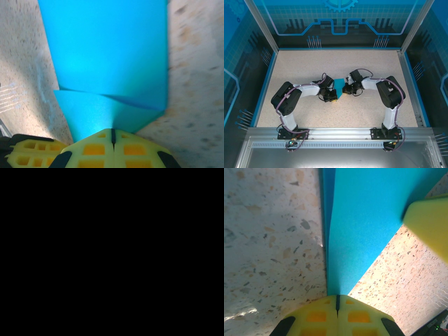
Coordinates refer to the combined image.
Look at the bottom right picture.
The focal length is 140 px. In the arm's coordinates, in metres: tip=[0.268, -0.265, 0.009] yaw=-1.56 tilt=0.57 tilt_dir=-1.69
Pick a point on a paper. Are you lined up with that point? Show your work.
Paper: at (364, 227)
Spot straight below the gripper: (336, 299)
Offset right in the picture ≈ 0.018 m
Offset up in the picture ≈ 0.050 m
Picture right, in the arm's axes = (cos(yaw), sin(yaw)) = (cos(-1.56), sin(-1.56)) = (0.011, -1.000)
Picture up, in the arm's axes = (-sin(yaw), cos(yaw)) = (1.000, 0.011)
Move = offset right * picture right + offset up * picture up = 0.018 * (0.011, -1.000) + 0.050 * (1.000, 0.011) = (0.050, -0.017) m
Goal = tip + move = (0.268, -0.265) + (0.050, -0.017) = (0.318, -0.282) m
Distance to move = sqrt(0.050^2 + (-0.017)^2) = 0.053 m
Lined up (within 0.02 m)? 0.053 >= 0.02, so no
